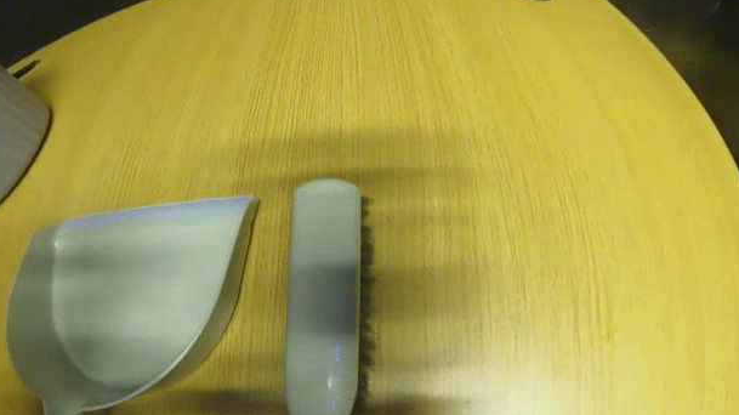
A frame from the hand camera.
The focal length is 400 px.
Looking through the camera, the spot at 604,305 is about 21.5 centimeters away.
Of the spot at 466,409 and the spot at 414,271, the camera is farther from the spot at 414,271.
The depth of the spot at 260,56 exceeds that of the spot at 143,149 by 4.9 centimeters.
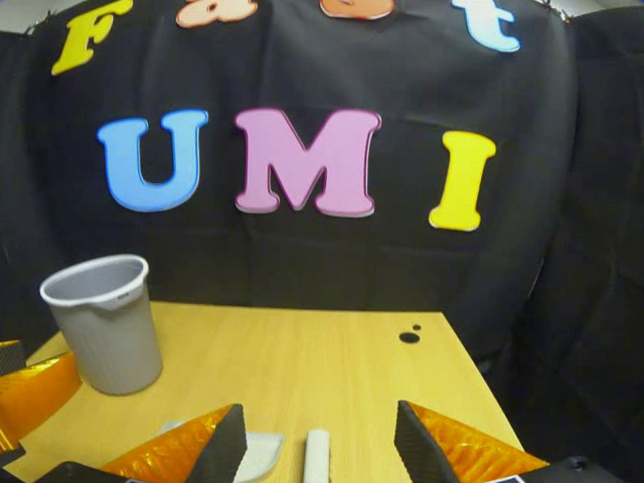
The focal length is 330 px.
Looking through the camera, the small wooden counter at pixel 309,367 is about 65.2 centimeters away.
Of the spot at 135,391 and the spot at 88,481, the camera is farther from the spot at 135,391.
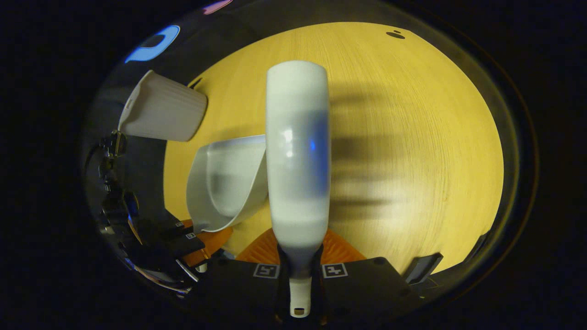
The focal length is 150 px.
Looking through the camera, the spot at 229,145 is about 25.9 centimeters away.
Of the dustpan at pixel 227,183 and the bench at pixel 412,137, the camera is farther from the dustpan.
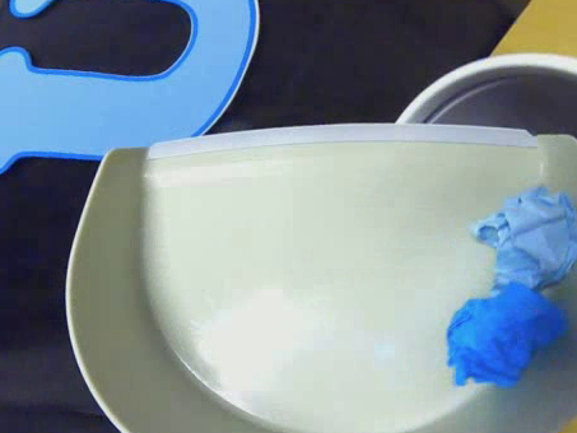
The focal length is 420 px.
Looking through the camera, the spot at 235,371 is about 14.0 centimeters away.
